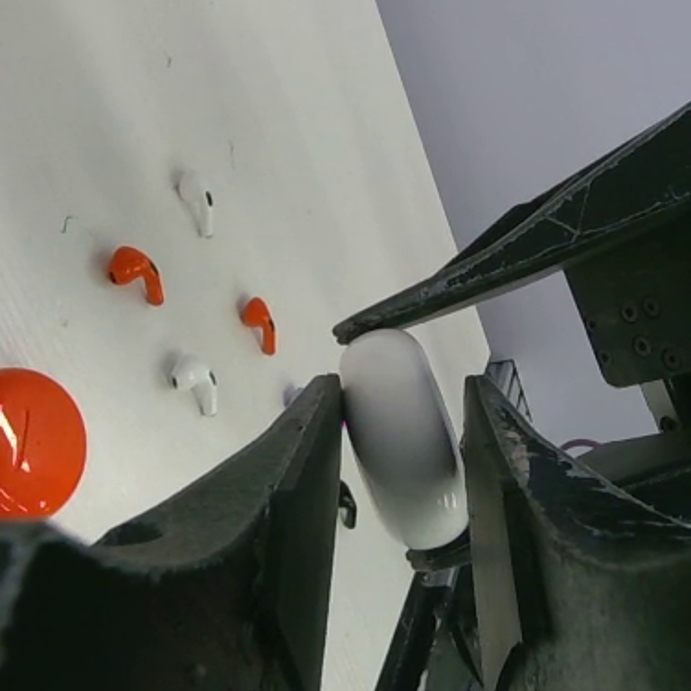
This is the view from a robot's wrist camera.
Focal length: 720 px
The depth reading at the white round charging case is 140 mm.
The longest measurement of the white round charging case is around 46 mm.
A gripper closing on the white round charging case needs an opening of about 20 mm.
